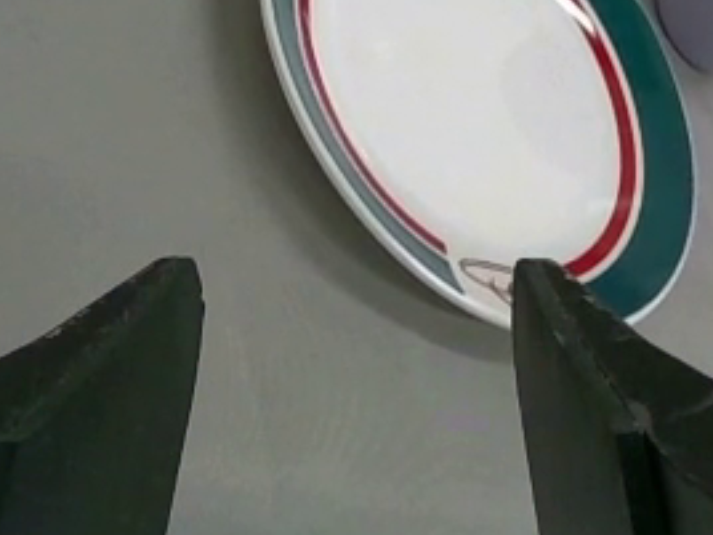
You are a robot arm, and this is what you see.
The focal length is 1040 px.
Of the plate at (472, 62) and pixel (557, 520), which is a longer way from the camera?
plate at (472, 62)
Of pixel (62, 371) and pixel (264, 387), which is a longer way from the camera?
pixel (264, 387)
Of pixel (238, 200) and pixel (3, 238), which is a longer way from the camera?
pixel (238, 200)
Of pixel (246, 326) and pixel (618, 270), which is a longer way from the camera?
pixel (618, 270)
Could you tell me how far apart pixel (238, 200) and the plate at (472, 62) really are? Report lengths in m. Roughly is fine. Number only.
0.12
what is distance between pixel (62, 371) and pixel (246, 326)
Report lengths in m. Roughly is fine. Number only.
0.18
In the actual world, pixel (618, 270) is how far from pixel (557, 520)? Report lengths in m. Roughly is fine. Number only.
0.26
